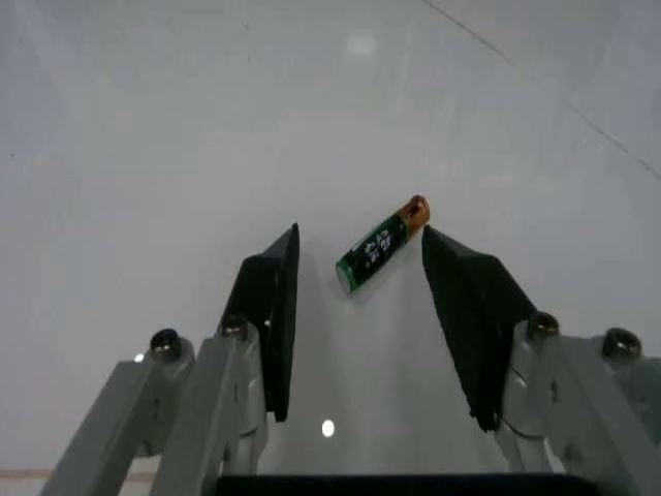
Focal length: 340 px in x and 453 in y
Tell me the distance from the viewpoint to the surface at (38, 320). Give it in mm. Tell me briefly. Answer: Looks like 130 mm.
Now find how far the table near (155, 124) is from the surface at (46, 431). Give it in mm. Tell me briefly. Answer: About 128 mm apart.
Where along the depth axis is the table near (155, 124), counting from the camera (mm)? Tell me briefly. Answer: About 191 mm from the camera.
If I'm looking through this camera, how far away is the surface at (603, 277) (mm)? Tell me briefly. Answer: The depth is 129 mm.
